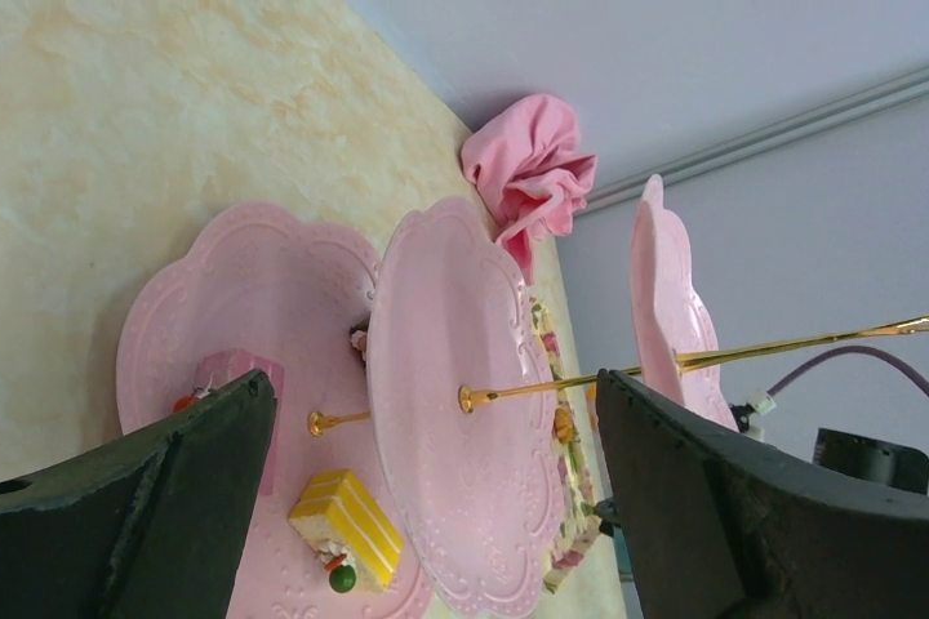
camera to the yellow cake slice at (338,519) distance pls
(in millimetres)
Roughly 288 mm.
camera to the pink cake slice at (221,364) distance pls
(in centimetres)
Roughly 26 cm.
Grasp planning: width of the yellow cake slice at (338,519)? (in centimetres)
Roughly 4 cm.
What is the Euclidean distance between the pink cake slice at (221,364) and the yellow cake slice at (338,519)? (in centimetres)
Roughly 10 cm.
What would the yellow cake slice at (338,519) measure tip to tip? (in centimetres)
Roughly 7 cm.
